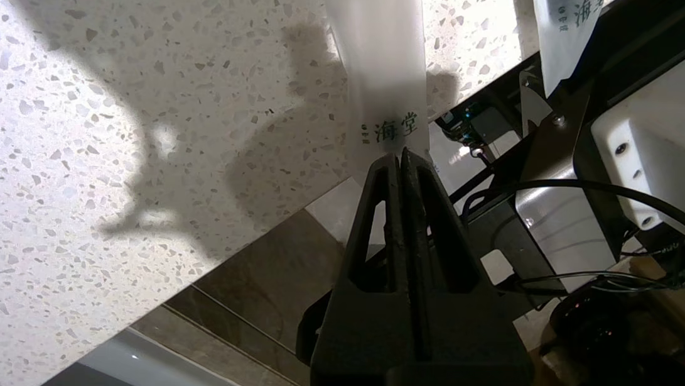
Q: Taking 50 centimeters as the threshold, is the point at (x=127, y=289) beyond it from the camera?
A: no
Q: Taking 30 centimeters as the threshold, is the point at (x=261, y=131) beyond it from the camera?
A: no
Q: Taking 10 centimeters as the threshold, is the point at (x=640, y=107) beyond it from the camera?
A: yes
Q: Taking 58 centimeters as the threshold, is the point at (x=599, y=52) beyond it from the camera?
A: no
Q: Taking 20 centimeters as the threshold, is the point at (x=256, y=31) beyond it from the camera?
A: no
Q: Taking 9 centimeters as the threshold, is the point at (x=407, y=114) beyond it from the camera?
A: yes
